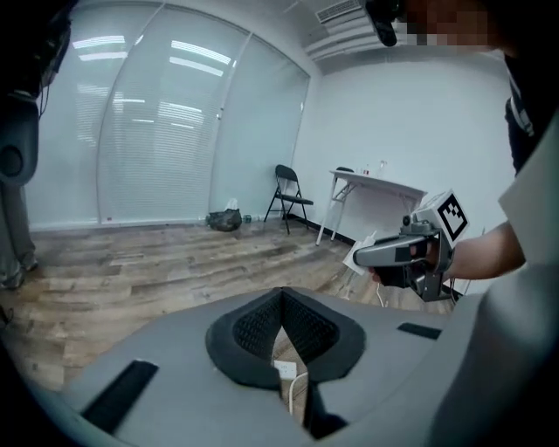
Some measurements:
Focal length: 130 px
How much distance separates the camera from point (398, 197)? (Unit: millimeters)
Approximately 1115mm
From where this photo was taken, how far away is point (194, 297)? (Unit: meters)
Approximately 0.500m
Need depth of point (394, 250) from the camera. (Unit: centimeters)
Approximately 14.2cm
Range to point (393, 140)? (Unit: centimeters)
Approximately 106.1cm
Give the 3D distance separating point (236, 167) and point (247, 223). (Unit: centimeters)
Approximately 68.6cm
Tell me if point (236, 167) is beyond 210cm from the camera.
No
